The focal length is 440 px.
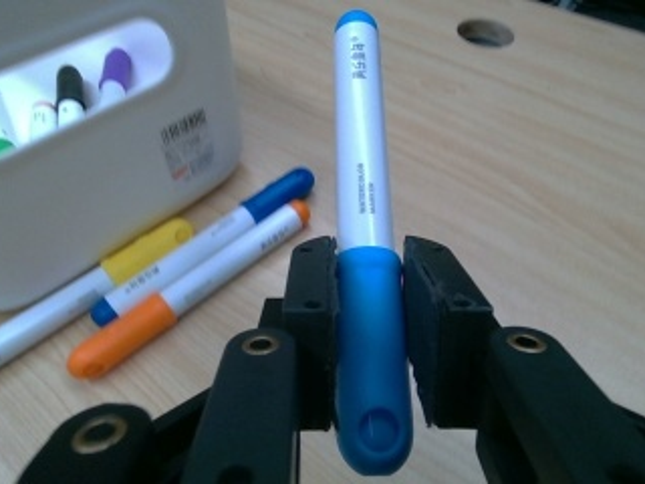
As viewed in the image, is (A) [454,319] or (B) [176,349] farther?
(B) [176,349]

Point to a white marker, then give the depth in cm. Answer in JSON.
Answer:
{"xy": [363, 182], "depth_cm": 11.7}

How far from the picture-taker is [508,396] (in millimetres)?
61

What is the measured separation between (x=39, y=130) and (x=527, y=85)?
13.22 inches

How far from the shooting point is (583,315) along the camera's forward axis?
21.5cm

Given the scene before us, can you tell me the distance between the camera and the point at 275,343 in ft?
0.226

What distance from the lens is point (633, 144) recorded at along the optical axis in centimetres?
29.1

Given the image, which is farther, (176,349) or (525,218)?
(525,218)

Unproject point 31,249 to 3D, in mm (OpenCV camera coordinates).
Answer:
(-122, 3, 185)

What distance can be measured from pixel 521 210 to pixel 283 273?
0.474 ft

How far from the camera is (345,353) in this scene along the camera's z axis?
88mm

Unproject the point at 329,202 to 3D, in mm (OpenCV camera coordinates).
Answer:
(4, -23, 259)

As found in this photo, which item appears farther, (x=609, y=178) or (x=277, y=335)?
(x=609, y=178)

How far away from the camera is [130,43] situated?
315 millimetres

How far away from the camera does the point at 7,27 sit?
132mm

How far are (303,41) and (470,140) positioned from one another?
0.167 metres

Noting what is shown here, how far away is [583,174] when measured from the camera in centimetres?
27.4

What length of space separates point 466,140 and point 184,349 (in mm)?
218
